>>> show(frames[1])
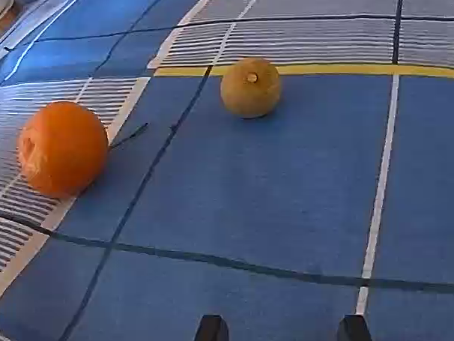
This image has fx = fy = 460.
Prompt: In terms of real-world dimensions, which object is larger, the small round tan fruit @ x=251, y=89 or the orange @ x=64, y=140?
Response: The orange

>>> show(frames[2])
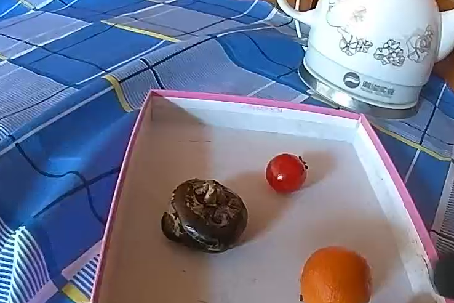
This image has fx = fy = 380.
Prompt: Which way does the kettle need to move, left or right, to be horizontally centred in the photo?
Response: Left

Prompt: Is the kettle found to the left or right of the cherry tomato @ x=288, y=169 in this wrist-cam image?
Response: Right

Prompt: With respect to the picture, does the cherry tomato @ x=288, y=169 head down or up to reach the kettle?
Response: Up

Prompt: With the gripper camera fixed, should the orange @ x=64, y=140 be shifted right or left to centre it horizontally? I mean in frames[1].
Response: Right

